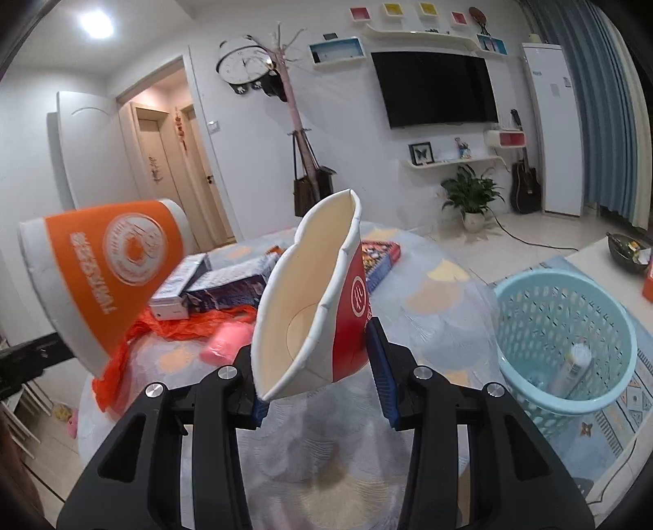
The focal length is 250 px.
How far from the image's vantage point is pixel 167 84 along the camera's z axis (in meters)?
2.14

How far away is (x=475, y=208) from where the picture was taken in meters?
1.66

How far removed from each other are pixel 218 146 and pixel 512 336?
191.7 centimetres

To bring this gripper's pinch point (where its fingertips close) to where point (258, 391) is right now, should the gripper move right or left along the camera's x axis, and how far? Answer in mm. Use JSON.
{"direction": "left", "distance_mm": 22}

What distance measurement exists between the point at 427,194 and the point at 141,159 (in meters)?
2.59

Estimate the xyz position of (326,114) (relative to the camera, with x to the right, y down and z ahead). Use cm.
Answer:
(0.0, -104.6, 152.8)

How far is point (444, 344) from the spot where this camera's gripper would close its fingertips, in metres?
0.11

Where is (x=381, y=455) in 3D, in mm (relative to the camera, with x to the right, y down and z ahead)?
(33, 116, 118)

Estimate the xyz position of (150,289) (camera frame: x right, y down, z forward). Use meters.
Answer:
(-0.106, 0.015, 0.124)

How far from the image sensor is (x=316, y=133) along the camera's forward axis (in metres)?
1.58

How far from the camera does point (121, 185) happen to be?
1409 millimetres

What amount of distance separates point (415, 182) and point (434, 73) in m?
0.92

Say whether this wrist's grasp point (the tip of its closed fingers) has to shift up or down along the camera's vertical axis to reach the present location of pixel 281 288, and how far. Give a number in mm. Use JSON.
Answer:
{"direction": "up", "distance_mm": 28}

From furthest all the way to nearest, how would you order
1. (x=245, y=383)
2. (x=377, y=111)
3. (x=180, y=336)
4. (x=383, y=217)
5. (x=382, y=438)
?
1. (x=383, y=217)
2. (x=377, y=111)
3. (x=180, y=336)
4. (x=382, y=438)
5. (x=245, y=383)

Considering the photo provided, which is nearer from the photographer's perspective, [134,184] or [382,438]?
[382,438]

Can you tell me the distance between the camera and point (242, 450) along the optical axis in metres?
0.14

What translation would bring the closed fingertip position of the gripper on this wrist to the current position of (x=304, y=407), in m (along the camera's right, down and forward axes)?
(-0.018, 0.069, 0.036)

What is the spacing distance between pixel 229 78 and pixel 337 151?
3.195 ft

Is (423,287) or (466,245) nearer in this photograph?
(423,287)

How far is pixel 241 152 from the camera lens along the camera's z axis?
159.0cm

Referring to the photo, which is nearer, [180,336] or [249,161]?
[180,336]

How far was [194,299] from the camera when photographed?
0.30 meters

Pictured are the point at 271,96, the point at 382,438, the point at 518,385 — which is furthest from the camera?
the point at 271,96

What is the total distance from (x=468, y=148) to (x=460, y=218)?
0.61 m

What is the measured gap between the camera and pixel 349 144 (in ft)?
5.35

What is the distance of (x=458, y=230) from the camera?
73.67 inches

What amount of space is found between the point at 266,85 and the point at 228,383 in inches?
66.66
